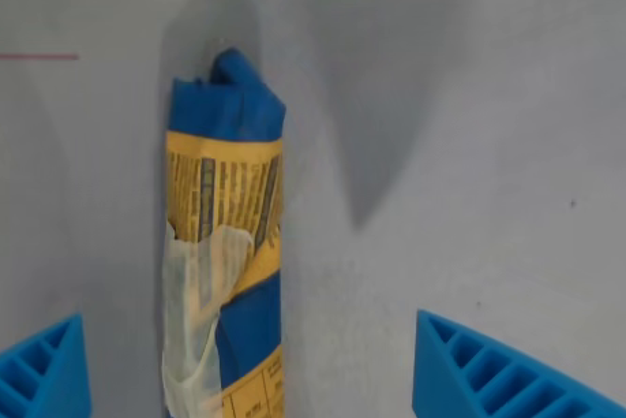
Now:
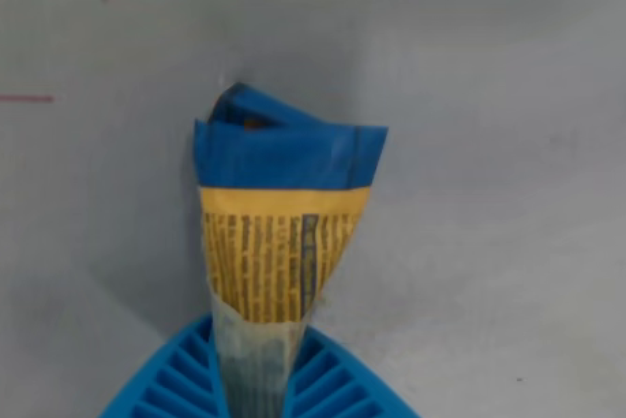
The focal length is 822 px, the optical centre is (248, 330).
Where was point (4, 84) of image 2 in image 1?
[36, 43]
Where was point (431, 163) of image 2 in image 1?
[397, 113]
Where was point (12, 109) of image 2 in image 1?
[42, 66]
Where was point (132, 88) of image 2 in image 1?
[144, 47]
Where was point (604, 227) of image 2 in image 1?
[545, 169]
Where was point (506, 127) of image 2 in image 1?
[460, 82]
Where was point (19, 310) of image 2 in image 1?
[46, 241]
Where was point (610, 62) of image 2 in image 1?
[546, 26]
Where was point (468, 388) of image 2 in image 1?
[431, 312]
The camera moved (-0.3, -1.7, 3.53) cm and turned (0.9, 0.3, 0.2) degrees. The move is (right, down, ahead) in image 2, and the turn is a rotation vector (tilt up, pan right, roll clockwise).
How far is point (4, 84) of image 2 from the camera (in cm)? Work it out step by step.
In image 1: (36, 43)
Lens distortion: small
Without the rotation = (36, 43) rotated by (-0.9, -0.3, -0.2) degrees = (32, 58)
Shift in x = 32 - 4 = 28 px
Pixels from centre = 32 - 248 = -216 px
Depth = (focal length · move right - pixels from centre · move ahead) / shift = (822 · (-0.3) - (-216) · 3.53) / 28 = (-246.6 - (-762.48)) / 28 = 515.88 / 28 = 18.4 cm
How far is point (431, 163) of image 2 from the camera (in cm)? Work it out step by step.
In image 1: (397, 113)
Lens distortion: small
Without the rotation = (397, 113) rotated by (-0.9, -0.3, -0.2) degrees = (391, 126)
Shift in x = 391 - 431 = -40 px
Pixels from centre = 391 - 248 = 143 px
Depth = (focal length · move right - pixels from centre · move ahead) / shift = (822 · (-0.3) - 143 · 3.53) / (-40) = (-246.6 - 504.79) / (-40) = -751.39 / (-40) = 18.8 cm
